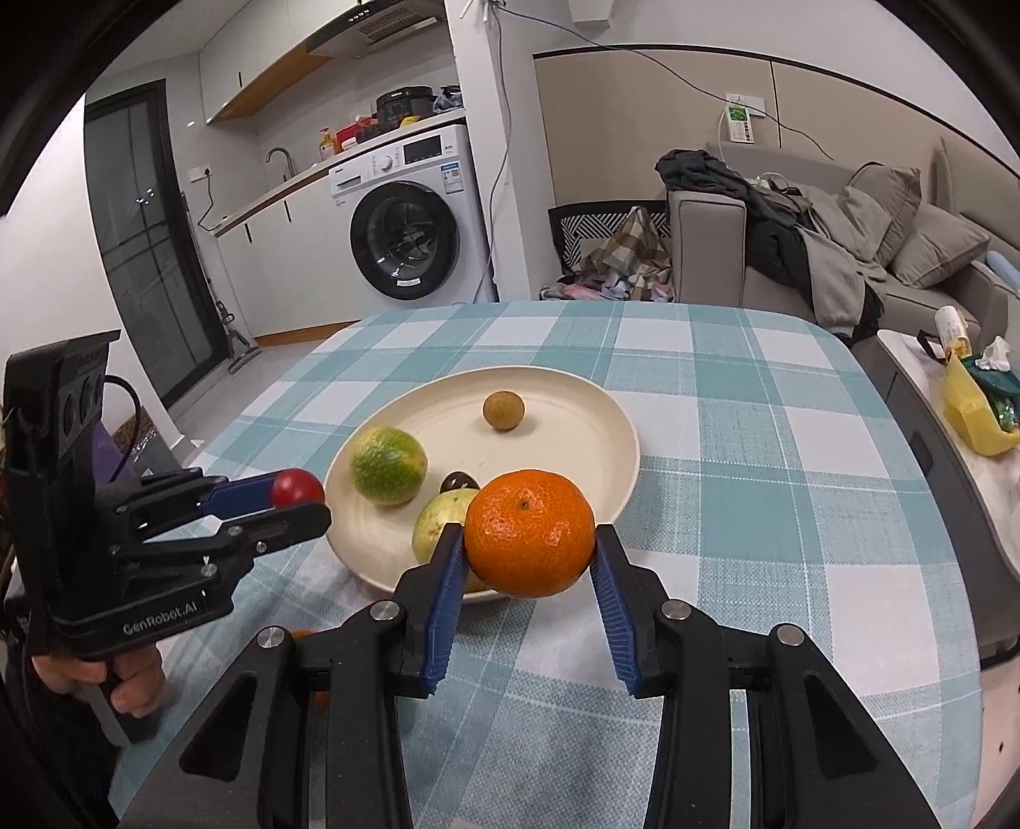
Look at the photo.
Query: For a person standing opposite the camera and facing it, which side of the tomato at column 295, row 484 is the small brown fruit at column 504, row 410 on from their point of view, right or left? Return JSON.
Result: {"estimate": "left"}
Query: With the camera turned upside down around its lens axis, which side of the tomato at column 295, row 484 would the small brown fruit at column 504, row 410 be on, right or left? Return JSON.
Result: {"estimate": "left"}
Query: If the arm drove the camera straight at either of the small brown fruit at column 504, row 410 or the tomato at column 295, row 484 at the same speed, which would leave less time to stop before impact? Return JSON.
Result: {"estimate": "the tomato"}
